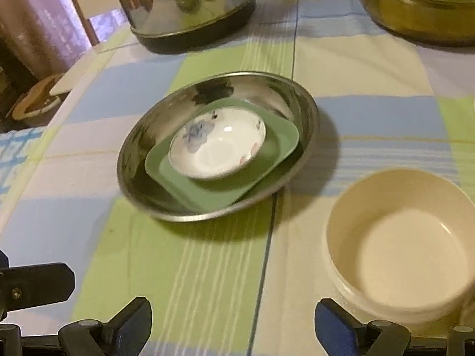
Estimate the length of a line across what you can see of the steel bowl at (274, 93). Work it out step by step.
Actual size ≈ 20.8 cm
Edges: (117, 179), (318, 112)
Apparent size = √((318 − 117)² + (179 − 112)²) = 212 px
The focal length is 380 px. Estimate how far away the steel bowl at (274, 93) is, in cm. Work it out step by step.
Depth = focal length × actual size ÷ apparent size = 380 × 20.8 ÷ 212 = 37.3 cm
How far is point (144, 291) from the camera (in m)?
0.32
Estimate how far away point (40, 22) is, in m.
1.65
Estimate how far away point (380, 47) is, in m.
0.44
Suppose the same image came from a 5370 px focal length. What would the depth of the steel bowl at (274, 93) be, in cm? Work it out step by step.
Depth = focal length × actual size ÷ apparent size = 5370 × 20.8 ÷ 212 = 526.9 cm
